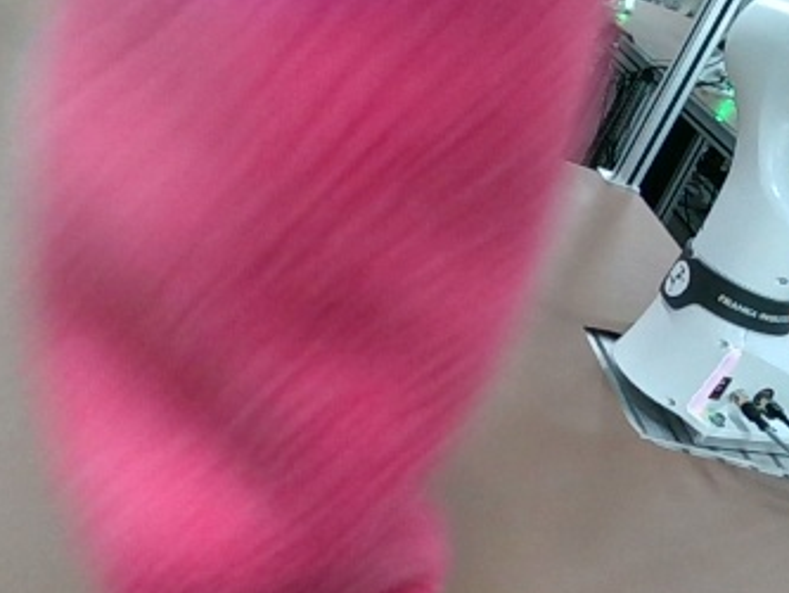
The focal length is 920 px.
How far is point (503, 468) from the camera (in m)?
0.755
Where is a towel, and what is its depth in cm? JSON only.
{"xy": [318, 86], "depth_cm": 10.5}
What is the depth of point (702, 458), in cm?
88.6
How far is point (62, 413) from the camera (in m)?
0.130
